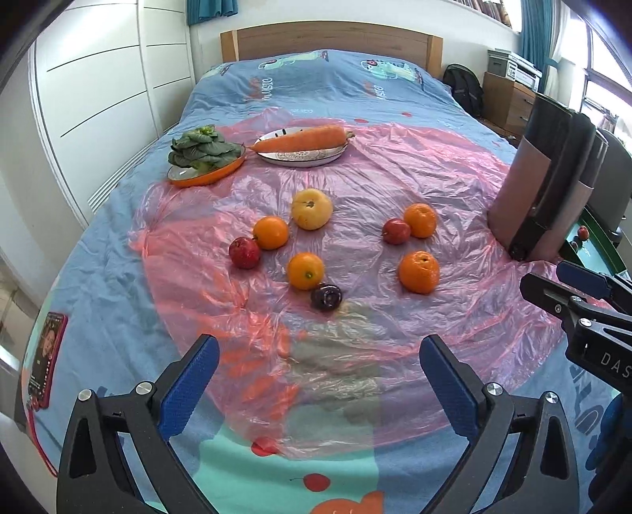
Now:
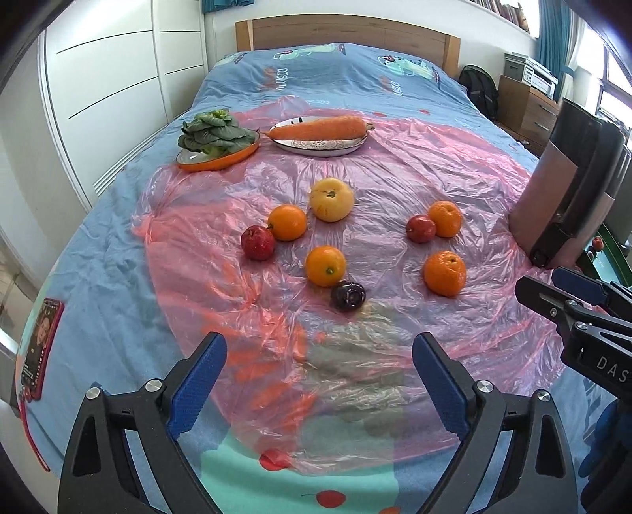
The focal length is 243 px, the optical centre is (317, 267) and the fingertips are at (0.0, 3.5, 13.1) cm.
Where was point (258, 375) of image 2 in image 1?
[247, 371]
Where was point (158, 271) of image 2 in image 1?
[156, 282]
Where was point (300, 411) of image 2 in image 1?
[285, 401]
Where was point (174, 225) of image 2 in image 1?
[168, 239]
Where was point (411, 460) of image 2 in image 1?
[390, 446]
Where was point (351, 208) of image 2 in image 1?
[329, 216]
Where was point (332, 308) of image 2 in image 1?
[313, 309]
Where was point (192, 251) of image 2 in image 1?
[185, 263]
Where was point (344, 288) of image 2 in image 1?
[321, 290]
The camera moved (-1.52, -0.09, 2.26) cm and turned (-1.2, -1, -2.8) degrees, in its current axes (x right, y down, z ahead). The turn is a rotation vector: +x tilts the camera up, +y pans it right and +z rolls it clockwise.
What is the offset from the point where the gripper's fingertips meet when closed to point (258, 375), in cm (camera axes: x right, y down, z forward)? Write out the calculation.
Same point in image 1: (247, 371)
Lens distortion: small
With the camera's turn undone = (247, 371) rotated by (1.2, 1, 2.8) degrees = (247, 361)
Shift in y = 361 - 375 = -14 px
Pixels from centre = 361 - 267 = 94 px
Depth = (focal length * move down - pixels from centre * move ahead) / shift = (243 * (-0.09) - 94 * 2.26) / (-14) = (-21.87 - 212.44) / (-14) = -234.31 / (-14) = 16.7 cm
Right of the camera: about -4.4 cm
Down from the camera: about 8.2 cm
Offset = (right, down, depth) - fingertips = (-4.4, 8.2, 16.7) - (0.0, 3.5, 13.1) = (-4.4, 4.7, 3.6) cm
Would the fingertips close on that exact spot? no
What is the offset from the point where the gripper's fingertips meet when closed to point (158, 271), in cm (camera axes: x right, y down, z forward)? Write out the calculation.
Same point in image 1: (156, 282)
Lens distortion: too large to triangulate
Depth: about 21.7 cm
Right of the camera: about -16.7 cm
Down from the camera: about 0.4 cm
Offset = (right, down, depth) - fingertips = (-16.7, 0.4, 21.7) - (0.0, 3.5, 13.1) = (-16.7, -3.1, 8.6) cm
Would the fingertips close on that exact spot? no
